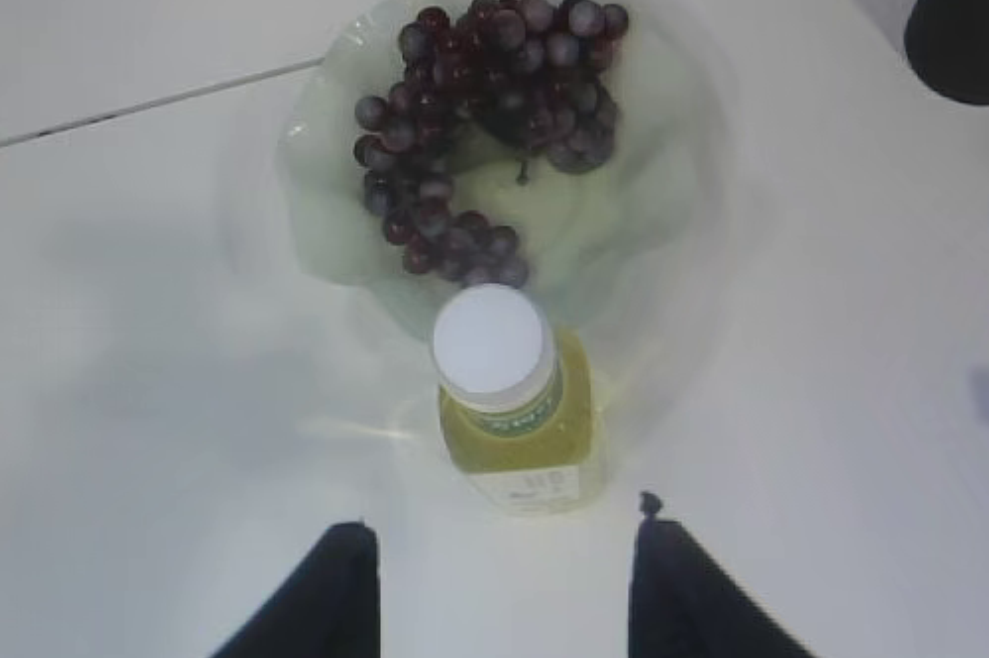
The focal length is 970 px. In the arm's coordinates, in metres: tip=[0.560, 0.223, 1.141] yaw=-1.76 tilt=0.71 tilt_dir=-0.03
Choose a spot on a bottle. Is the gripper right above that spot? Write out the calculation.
Bottle: pixel (516, 399)
Going straight down, the gripper lands at: (596, 652)
Offset right in the picture ≈ -0.019 m
Offset up in the picture ≈ 0.076 m
Picture right, in the arm's axes = (cos(yaw), sin(yaw)) = (cos(-1.76), sin(-1.76)) = (-0.188, -0.982)
Picture up, in the arm's axes = (-sin(yaw), cos(yaw)) = (0.982, -0.188)
Move = offset right × picture right + offset up × picture up = -0.019 × (-0.188, -0.982) + 0.076 × (0.982, -0.188) = (0.078, 0.004) m
New position = tip + move = (0.560, 0.223) + (0.078, 0.004) = (0.638, 0.227) m
Length of the move = √(0.078² + 0.004²) = 0.078 m
Lined up (within 0.02 m)? 0.078 ≥ 0.02, so no
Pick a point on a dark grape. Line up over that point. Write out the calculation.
Dark grape: pixel (538, 12)
Going straight down, the gripper lands at: (596, 652)
Offset right in the picture ≈ -0.017 m
Offset up in the picture ≈ 0.298 m
Picture right, in the arm's axes = (cos(yaw), sin(yaw)) = (cos(-1.76), sin(-1.76)) = (-0.188, -0.982)
Picture up, in the arm's axes = (-sin(yaw), cos(yaw)) = (0.982, -0.188)
Move = offset right × picture right + offset up × picture up = -0.017 × (-0.188, -0.982) + 0.298 × (0.982, -0.188) = (0.296, -0.039) m
New position = tip + move = (0.560, 0.223) + (0.296, -0.039) = (0.856, 0.184) m
Length of the move = √(0.296² + (-0.039)²) = 0.299 m
Lined up before moving (within 0.02 m)? 0.299 ≥ 0.02, so no
